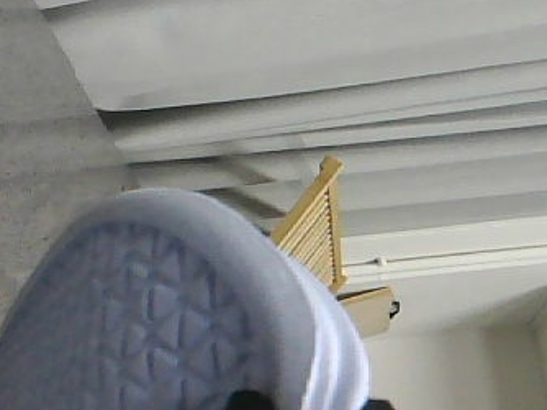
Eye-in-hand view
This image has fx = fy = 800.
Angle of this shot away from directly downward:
87 degrees
